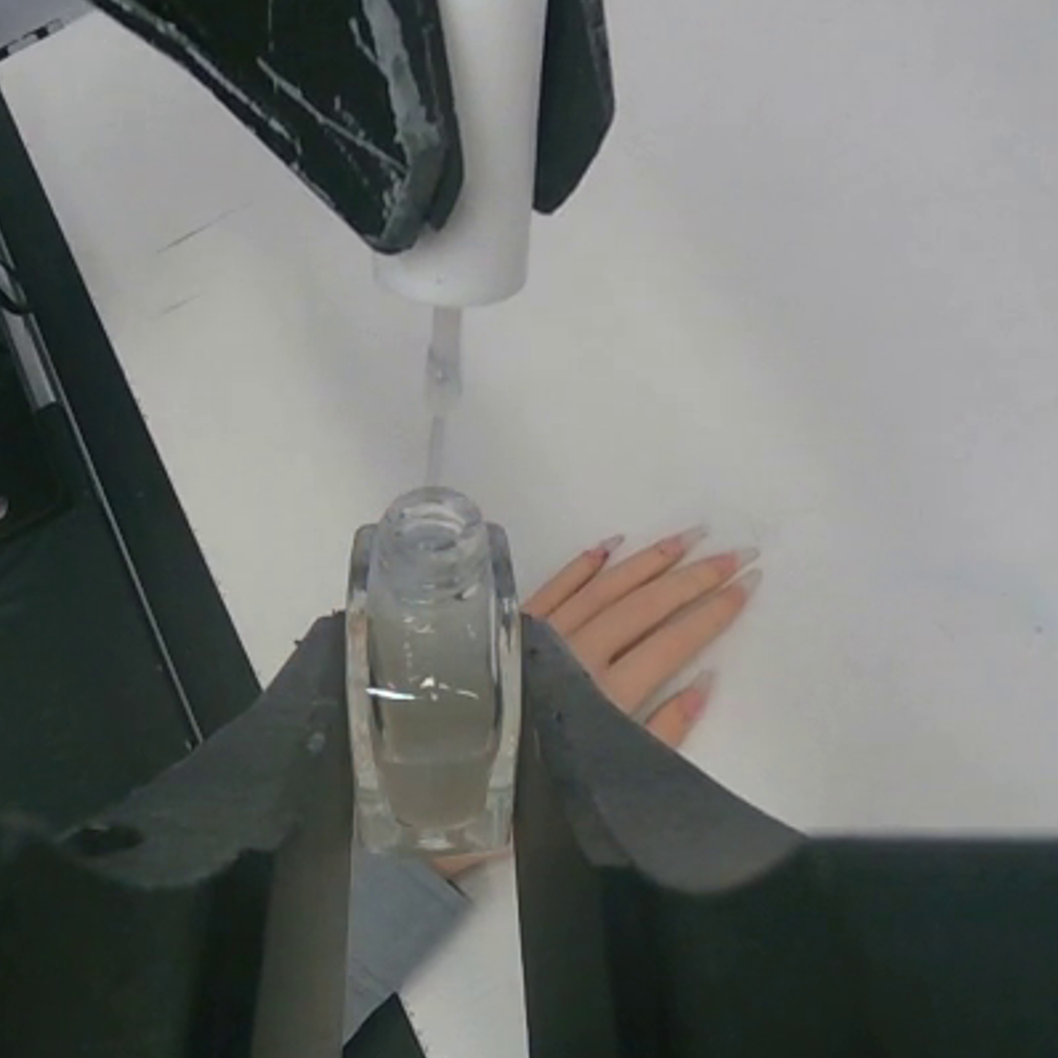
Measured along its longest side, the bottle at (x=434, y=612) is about 0.044 meters.
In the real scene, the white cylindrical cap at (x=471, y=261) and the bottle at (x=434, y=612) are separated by 0.039 meters, point to point.
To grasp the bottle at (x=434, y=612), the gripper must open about 0.020 meters.
